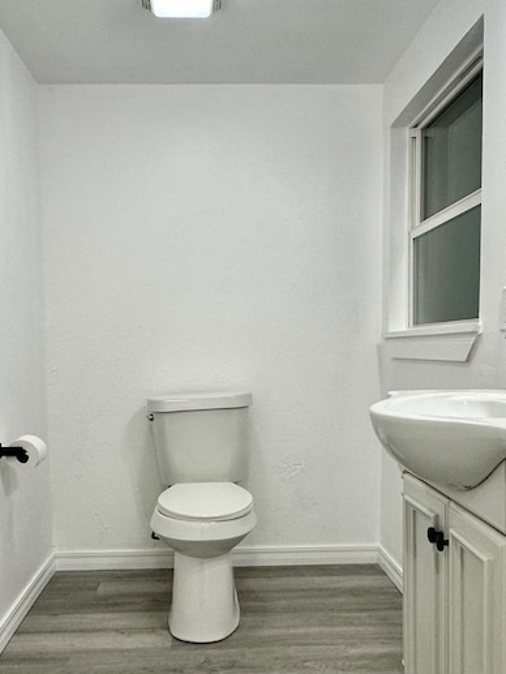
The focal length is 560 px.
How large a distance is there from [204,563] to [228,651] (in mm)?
281

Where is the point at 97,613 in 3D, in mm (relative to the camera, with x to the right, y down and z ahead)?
(-582, 1033, 2001)

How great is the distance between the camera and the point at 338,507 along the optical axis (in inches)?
97.9

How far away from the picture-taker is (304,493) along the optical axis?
2482 millimetres

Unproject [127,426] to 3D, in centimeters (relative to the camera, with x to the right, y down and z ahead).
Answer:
(-56, 40, 244)

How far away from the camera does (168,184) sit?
2.46 meters

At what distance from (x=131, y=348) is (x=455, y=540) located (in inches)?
67.7

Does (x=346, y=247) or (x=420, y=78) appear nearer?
(x=420, y=78)

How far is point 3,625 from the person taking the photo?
1.76 metres

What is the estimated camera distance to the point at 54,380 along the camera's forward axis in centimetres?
242

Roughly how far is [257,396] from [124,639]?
1097mm

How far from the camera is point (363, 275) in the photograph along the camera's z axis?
2.52 m

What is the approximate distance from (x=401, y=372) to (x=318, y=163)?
38.4 inches

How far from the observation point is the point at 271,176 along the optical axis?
2.49 m

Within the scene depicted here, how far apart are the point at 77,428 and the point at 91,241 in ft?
2.66

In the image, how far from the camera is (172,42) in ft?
6.94

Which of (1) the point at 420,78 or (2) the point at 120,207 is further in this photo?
(2) the point at 120,207

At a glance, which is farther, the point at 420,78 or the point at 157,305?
the point at 157,305

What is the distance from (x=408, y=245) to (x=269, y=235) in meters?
0.59

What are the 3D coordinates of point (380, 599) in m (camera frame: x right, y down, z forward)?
(0.49, 1.01, 2.10)

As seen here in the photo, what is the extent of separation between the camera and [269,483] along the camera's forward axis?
2467mm
